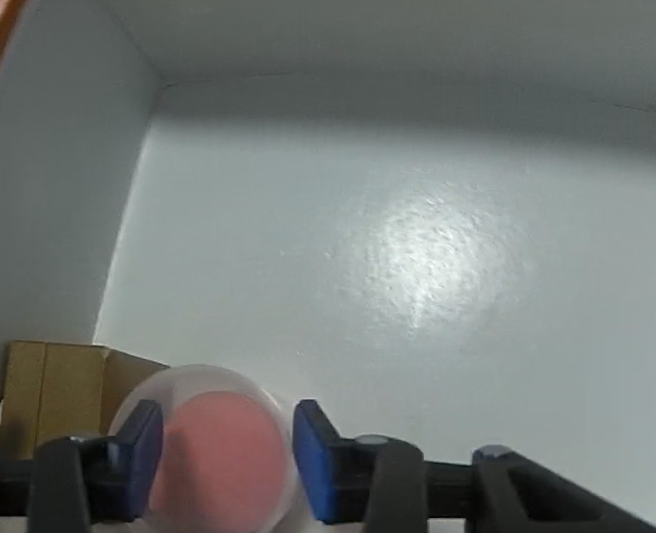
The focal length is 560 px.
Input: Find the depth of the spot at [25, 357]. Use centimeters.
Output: 18.4 centimeters
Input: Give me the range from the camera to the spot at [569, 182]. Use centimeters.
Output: 23.4 centimeters
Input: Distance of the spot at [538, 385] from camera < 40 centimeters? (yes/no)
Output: yes
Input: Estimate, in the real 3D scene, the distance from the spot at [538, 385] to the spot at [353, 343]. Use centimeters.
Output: 7.9 centimeters
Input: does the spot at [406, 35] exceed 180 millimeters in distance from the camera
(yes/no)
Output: yes
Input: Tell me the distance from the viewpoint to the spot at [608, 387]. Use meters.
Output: 0.206 meters
